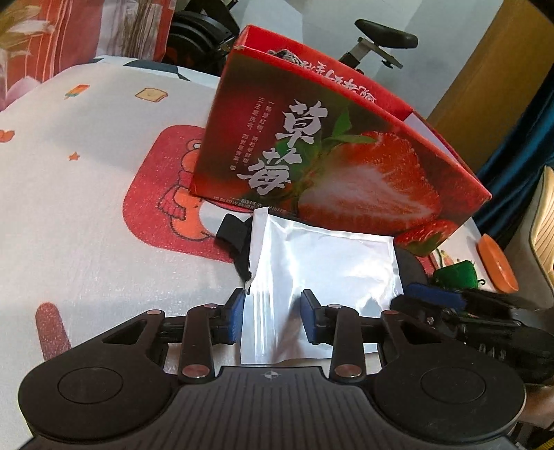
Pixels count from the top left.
In camera coordinates, point (x=293, y=187) has a depth of twenty-one centimetres.
Point (x=79, y=162) lies at a distance from point (x=336, y=252) of about twenty-four centimetres.
In camera coordinates, point (x=435, y=115) has a depth of sixty-six centimetres.
The camera sees point (x=336, y=252) at a depth of twenty centimetres.
The vector from point (x=468, y=277) to point (x=98, y=351) has a length of thirty-four centimetres.
In the depth comparison of point (x=98, y=351) and point (x=468, y=277), the closer one is point (x=98, y=351).
Measured from the camera, point (x=269, y=388) is six centimetres away.
Relative to the camera, point (x=79, y=162) sits at a depth of eighteen centimetres.
